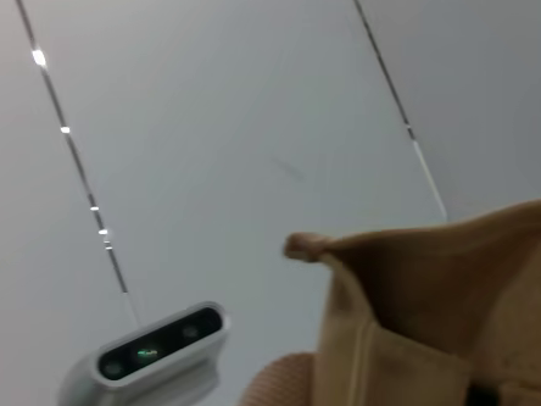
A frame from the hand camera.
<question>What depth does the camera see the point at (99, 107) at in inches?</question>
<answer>34.3 inches</answer>
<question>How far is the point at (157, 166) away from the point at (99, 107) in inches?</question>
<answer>3.7 inches</answer>
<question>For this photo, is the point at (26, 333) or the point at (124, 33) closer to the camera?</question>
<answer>the point at (26, 333)</answer>
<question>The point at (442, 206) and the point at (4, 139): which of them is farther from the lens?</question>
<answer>the point at (442, 206)</answer>
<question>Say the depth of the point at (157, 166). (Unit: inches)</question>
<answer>34.2 inches</answer>
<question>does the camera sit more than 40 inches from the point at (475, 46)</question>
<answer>no</answer>
